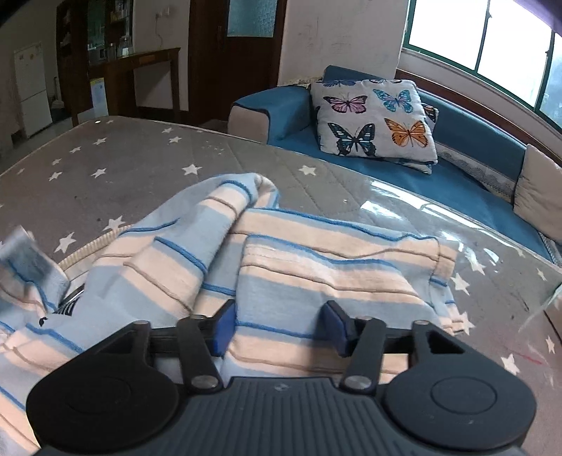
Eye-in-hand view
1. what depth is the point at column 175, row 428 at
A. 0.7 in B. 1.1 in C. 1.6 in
C. 1.6 in
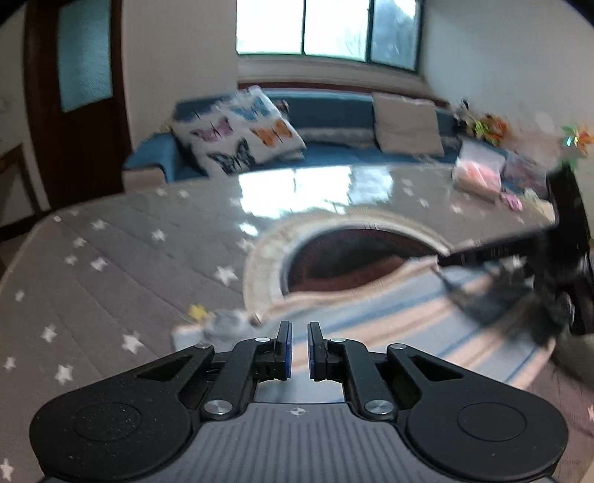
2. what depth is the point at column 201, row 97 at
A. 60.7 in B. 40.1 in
A. 60.7 in
